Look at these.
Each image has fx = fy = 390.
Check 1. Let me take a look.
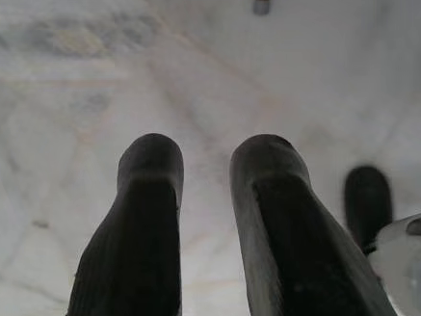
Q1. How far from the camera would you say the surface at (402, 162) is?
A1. 58.0 centimetres

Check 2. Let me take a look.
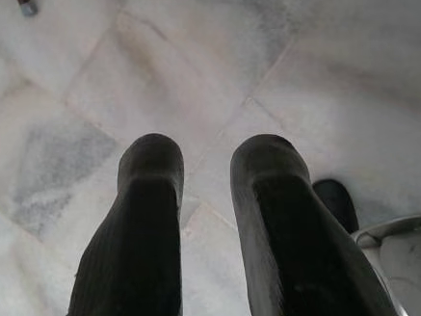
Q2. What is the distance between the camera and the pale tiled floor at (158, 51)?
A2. 61.2 centimetres

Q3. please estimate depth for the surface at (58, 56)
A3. 63.2 centimetres

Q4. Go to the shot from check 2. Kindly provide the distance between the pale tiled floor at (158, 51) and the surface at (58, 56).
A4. 17.3 centimetres

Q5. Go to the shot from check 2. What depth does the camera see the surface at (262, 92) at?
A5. 59.6 centimetres

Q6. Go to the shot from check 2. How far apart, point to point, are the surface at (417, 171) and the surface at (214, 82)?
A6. 31.7 centimetres

